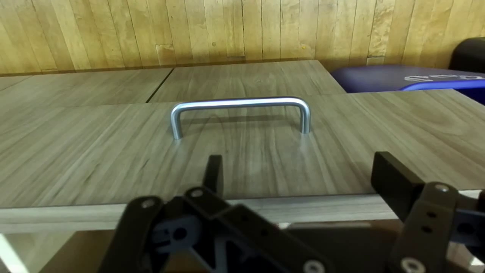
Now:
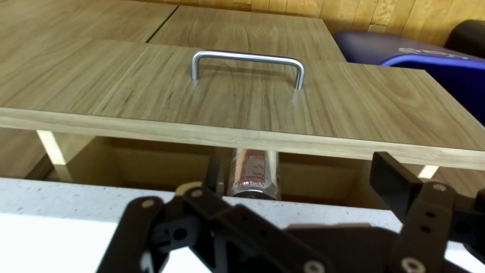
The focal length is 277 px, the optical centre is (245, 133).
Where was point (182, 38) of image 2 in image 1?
[176, 98]
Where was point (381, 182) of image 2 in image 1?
on the gripper
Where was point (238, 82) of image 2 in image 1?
[231, 135]
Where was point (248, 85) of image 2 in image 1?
[243, 136]
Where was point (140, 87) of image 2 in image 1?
[109, 159]
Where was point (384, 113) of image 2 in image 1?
[424, 148]
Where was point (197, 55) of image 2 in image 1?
[176, 109]
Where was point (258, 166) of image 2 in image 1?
hidden
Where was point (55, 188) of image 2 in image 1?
out of view
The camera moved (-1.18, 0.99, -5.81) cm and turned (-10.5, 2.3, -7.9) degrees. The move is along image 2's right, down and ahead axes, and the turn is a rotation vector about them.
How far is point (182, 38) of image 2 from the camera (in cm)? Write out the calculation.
In image 1: (176, 98)
Lens distortion: small
Corrected for the turn = (176, 98) rotated by (10.5, -2.3, 7.9) degrees = (170, 33)
Parallax in x = 170 - 182 = -12 px
Pixels from centre = 170 - 245 = -75 px
Depth = (focal length × move right - pixels from centre × move ahead) / parallax = (277 × (-1.18) - (-75) × (-5.81)) / (-12) = (-326.86 - 435.75) / (-12) = -762.61 / (-12) = 63.6 cm
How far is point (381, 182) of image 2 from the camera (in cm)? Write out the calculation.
In image 1: it moves with the camera, so can't triangulate
Depth ≈ 15.0 cm
